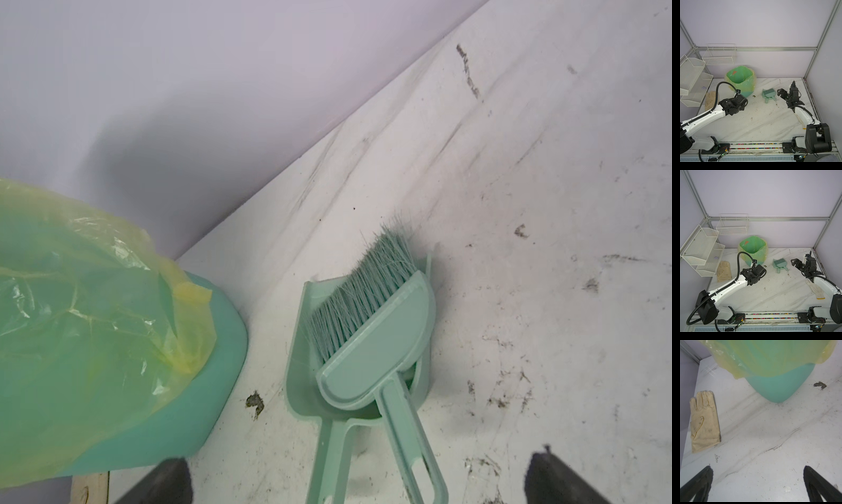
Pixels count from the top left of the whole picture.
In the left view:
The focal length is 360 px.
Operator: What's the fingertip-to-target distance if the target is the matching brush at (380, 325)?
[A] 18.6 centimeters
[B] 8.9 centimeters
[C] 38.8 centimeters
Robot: [A] 18.6 centimeters
